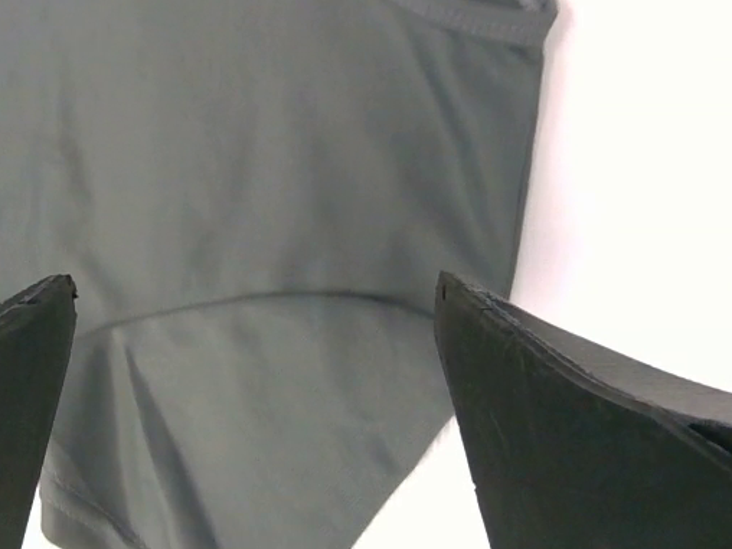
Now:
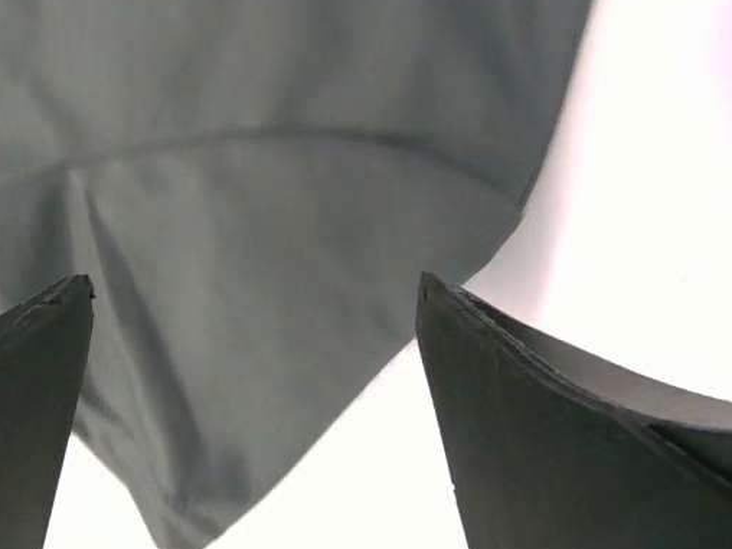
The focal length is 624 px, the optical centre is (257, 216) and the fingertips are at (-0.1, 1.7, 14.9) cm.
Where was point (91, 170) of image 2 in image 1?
[131, 330]
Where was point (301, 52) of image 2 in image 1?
[300, 229]
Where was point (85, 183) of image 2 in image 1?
[126, 341]
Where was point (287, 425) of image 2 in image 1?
out of view
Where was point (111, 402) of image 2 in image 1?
[145, 539]
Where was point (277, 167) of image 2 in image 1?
[285, 322]
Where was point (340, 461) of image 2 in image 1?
out of view
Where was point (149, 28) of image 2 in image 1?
[177, 212]
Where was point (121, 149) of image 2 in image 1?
[155, 311]
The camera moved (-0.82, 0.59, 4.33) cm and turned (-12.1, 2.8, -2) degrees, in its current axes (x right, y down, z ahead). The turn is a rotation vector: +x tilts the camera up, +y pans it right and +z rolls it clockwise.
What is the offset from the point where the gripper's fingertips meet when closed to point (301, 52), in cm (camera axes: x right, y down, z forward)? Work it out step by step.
Match in image 1: (300, 229)
Lens distortion: small
Corrected for the turn = (300, 229) rotated by (12.1, -2.8, 2) degrees = (272, 97)
Shift in y = 97 - 52 = 45 px
Pixels from centre = 97 - 216 = -119 px
Depth = (focal length * move down - pixels from centre * move ahead) / shift = (624 * 0.59 - (-119) * 4.33) / 45 = (368.16 - (-515.27)) / 45 = 883.43 / 45 = 19.6 cm
Right of the camera = (x - centre x) * depth / focal length = (301 - 257) * 19.6 / 624 = 1.4 cm
Down from the camera = (y - centre y) * depth / focal length = (52 - 216) * 19.6 / 624 = -5.2 cm
Offset = (right, down, depth) - fingertips = (1.4, -5.2, 19.6) - (-0.1, 1.7, 14.9) = (1.5, -6.9, 4.7) cm
If I closed now, would that point be between the fingertips? no
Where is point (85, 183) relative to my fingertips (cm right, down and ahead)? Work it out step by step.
Match in image 1: (126, 341)
Lens distortion: small
Corrected for the turn = (126, 341) rotated by (12.1, -2.8, 2) degrees = (95, 203)
Shift in y = 203 - 183 = 20 px
Pixels from centre = 203 - 216 = -13 px
Depth = (focal length * move down - pixels from centre * move ahead) / shift = (624 * 0.59 - (-13) * 4.33) / 20 = (368.16 - (-56.29)) / 20 = 424.45 / 20 = 21.2 cm
Right of the camera = (x - centre x) * depth / focal length = (85 - 257) * 21.2 / 624 = -5.8 cm
Down from the camera = (y - centre y) * depth / focal length = (183 - 216) * 21.2 / 624 = -1.1 cm
Offset = (right, down, depth) - fingertips = (-5.8, -1.1, 21.2) - (-0.1, 1.7, 14.9) = (-5.7, -2.8, 6.3) cm
If I closed now, would that point be between the fingertips? no
